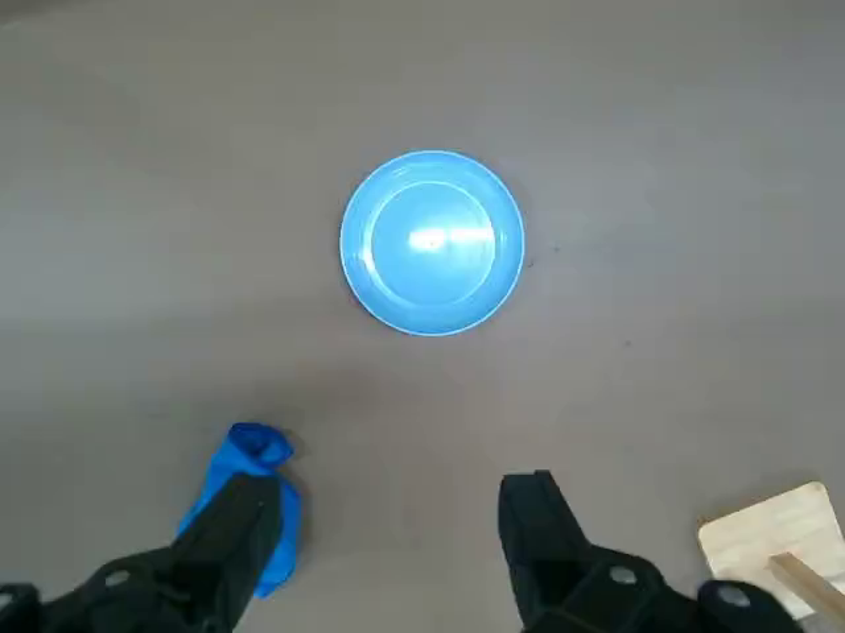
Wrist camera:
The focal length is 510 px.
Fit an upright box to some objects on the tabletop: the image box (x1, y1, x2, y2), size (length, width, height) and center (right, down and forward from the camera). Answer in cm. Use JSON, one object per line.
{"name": "blue plate", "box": [339, 150, 524, 336], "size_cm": [19.5, 19.4, 1.8], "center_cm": [1.1, -7.9, 56.4]}

